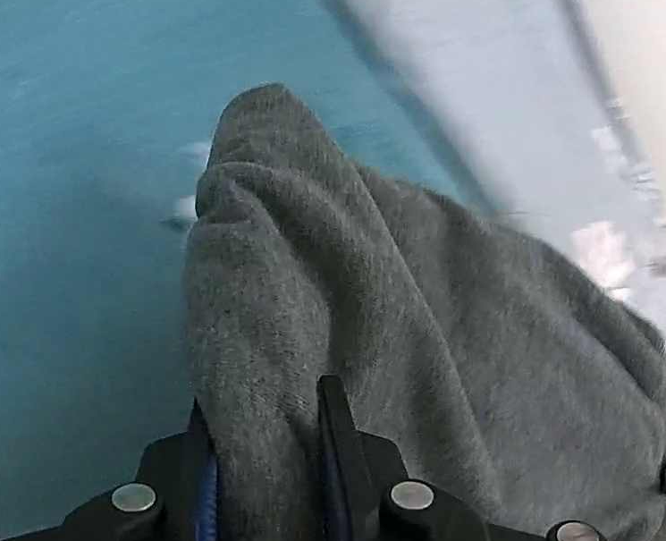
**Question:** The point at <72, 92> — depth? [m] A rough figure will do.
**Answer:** 0.26

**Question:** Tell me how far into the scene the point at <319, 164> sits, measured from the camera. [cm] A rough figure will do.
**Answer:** 17

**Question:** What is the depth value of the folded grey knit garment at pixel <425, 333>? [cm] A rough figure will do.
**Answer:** 15

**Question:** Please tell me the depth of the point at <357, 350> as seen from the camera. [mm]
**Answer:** 142

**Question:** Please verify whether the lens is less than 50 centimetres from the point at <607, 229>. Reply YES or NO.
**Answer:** NO

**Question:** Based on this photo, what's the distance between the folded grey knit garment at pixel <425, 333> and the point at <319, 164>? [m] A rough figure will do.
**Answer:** 0.06

